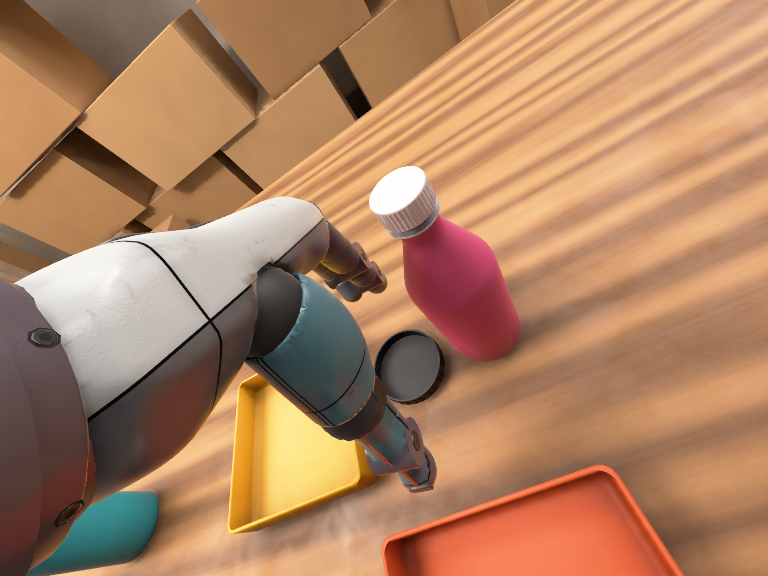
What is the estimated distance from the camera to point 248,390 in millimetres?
352

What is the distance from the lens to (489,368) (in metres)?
0.249

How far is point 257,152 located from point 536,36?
164.2cm

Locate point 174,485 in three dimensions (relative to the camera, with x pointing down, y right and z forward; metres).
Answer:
(0.234, -0.249, 0.360)

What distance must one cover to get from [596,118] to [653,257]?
0.181 meters

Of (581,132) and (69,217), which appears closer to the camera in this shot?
(581,132)

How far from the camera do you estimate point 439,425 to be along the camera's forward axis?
0.246m

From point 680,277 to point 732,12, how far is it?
31.1 cm

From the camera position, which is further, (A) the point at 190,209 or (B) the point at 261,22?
(A) the point at 190,209

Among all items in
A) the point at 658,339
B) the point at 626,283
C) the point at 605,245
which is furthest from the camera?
the point at 605,245

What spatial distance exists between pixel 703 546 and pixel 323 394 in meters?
0.212

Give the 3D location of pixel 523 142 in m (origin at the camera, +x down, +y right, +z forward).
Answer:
(-0.170, 0.163, 0.354)

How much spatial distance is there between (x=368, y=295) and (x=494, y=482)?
0.215m

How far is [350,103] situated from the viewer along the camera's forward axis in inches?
90.43

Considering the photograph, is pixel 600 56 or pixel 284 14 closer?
pixel 600 56

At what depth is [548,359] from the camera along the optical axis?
9.08 inches

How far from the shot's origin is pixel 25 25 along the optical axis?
1.363 m

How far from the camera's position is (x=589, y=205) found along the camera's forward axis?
27.6cm

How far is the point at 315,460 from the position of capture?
0.921ft

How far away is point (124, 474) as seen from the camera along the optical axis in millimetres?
60

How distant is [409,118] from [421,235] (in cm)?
44.4

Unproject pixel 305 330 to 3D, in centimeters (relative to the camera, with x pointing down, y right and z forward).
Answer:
(1.3, -2.5, 9.5)

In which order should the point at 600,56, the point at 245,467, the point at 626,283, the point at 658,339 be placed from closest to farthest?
the point at 658,339, the point at 626,283, the point at 245,467, the point at 600,56
